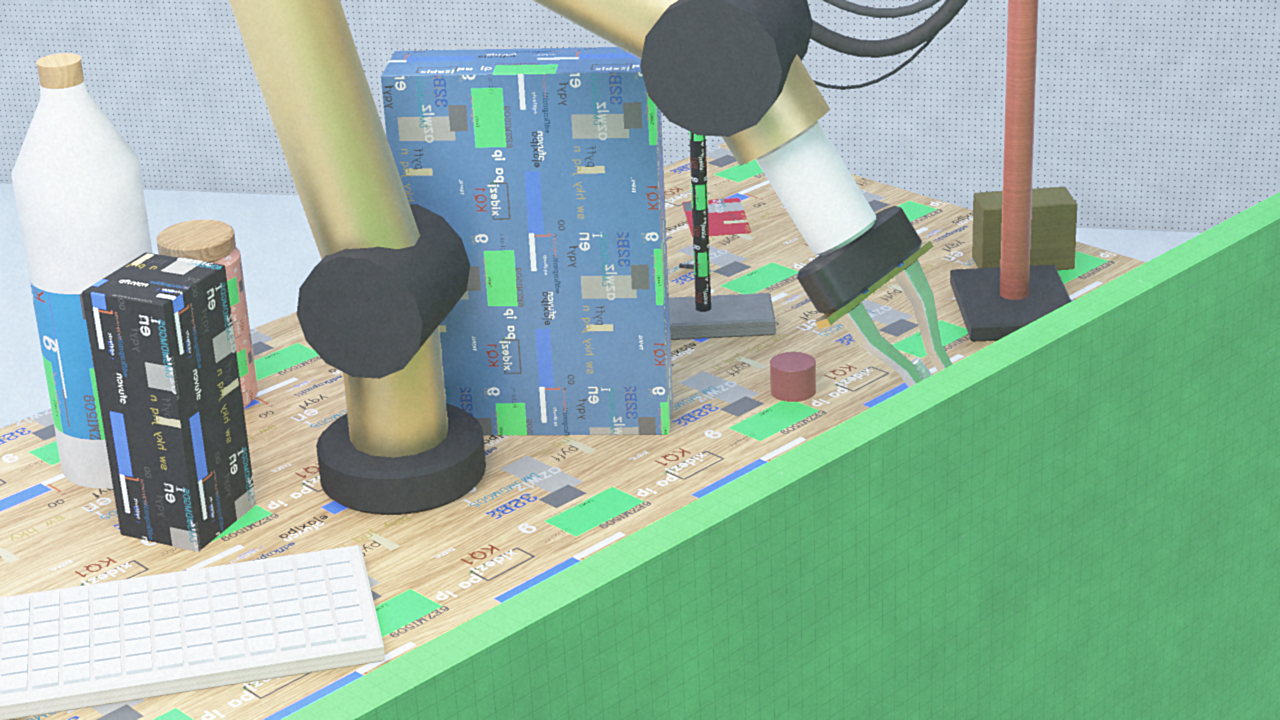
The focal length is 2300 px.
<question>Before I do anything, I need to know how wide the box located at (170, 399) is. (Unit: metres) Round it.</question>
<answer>0.1 meters.</answer>
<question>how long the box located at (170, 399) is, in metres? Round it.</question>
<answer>0.2 meters.</answer>
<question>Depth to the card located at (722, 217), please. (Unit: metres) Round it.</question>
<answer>2.1 meters.</answer>
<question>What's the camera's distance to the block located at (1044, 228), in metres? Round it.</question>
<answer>1.9 meters.</answer>
